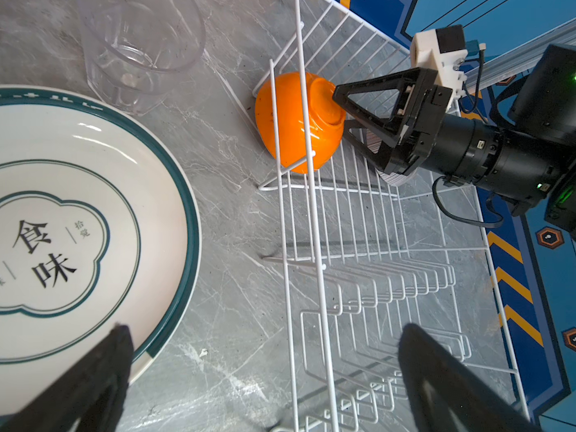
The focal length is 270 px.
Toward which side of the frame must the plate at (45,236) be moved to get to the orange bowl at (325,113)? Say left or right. right
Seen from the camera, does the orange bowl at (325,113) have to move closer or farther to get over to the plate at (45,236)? closer
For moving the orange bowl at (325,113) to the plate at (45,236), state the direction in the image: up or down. down
